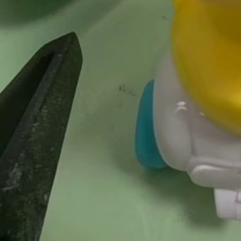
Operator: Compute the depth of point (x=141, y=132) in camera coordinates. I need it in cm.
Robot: approximately 13.2 cm
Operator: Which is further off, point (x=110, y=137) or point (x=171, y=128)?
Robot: point (x=110, y=137)
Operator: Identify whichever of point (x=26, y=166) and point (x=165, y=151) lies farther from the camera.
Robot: point (x=165, y=151)
